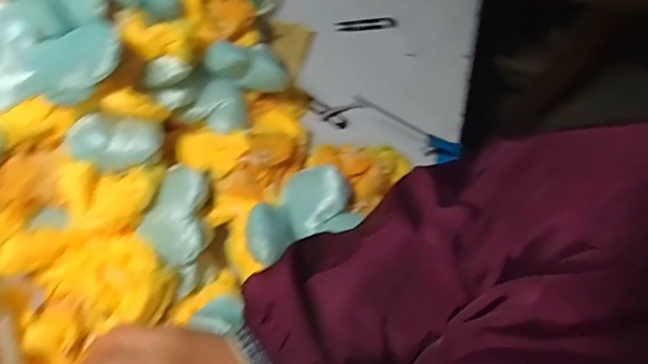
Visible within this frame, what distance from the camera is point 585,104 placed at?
1.540m

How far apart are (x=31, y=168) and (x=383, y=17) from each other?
58.3 cm

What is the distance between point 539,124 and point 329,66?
3.353 ft

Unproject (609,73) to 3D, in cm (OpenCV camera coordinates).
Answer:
(80.6, -31.2, 144.2)

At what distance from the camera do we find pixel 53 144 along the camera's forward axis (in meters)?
0.560

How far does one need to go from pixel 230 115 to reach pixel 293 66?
185 mm

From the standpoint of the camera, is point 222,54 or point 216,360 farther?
point 222,54

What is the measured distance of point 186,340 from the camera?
31.7cm

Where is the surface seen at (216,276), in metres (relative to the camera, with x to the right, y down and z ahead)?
(-0.135, 0.115, 0.623)

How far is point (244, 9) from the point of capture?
0.664 m

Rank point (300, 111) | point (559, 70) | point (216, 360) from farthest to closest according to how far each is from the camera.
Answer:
point (559, 70) → point (300, 111) → point (216, 360)

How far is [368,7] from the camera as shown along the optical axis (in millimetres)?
834

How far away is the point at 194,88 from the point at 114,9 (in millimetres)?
135

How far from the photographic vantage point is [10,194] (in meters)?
0.535

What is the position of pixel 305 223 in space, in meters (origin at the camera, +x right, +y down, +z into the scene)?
(-0.023, 0.046, 0.584)

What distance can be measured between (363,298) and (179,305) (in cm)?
31.7

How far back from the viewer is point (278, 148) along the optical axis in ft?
2.117

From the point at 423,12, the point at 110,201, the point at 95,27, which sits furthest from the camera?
the point at 423,12

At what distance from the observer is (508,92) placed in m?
1.572

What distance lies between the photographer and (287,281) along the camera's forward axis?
0.339m

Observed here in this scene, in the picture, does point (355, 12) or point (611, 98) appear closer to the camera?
point (355, 12)

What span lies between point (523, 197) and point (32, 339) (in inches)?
19.65

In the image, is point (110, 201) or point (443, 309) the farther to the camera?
point (110, 201)
